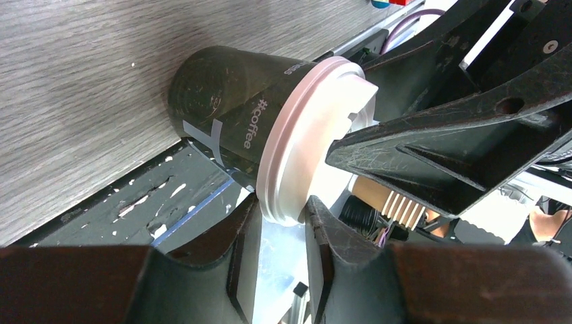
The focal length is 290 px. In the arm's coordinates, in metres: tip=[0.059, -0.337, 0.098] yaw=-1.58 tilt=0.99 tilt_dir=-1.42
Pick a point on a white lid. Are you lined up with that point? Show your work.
White lid: at (332, 97)
Going straight down, the gripper lands at: (168, 140)
Error right in the picture: about 0.020 m
Error up in the picture: about 0.053 m
Picture right, in the arm's axes = (cos(yaw), sin(yaw)) = (cos(-1.58), sin(-1.58)) = (-0.009, -1.000)
Picture up, in the arm's axes = (-sin(yaw), cos(yaw)) = (1.000, -0.009)
Move = error right * picture right + error up * picture up = 0.020 * (-0.009, -1.000) + 0.053 * (1.000, -0.009) = (0.053, -0.020) m
New position = tip + move = (0.059, -0.337) + (0.053, -0.020) = (0.112, -0.357) m
Length of the move = sqrt(0.053^2 + (-0.020)^2) = 0.057 m
Lined up (within 0.02 m)? 0.057 >= 0.02, so no
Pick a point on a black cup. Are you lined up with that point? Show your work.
Black cup: at (233, 84)
Going straight down, the gripper lands at: (168, 140)
Error right in the picture: about 0.012 m
Error up in the picture: about 0.049 m
Picture right, in the arm's axes = (cos(yaw), sin(yaw)) = (cos(-1.58), sin(-1.58)) = (-0.009, -1.000)
Picture up, in the arm's axes = (-sin(yaw), cos(yaw)) = (1.000, -0.009)
Move = error right * picture right + error up * picture up = 0.012 * (-0.009, -1.000) + 0.049 * (1.000, -0.009) = (0.049, -0.012) m
New position = tip + move = (0.059, -0.337) + (0.049, -0.012) = (0.108, -0.349) m
Length of the move = sqrt(0.049^2 + (-0.012)^2) = 0.050 m
Lined up (within 0.02 m)? 0.050 >= 0.02, so no
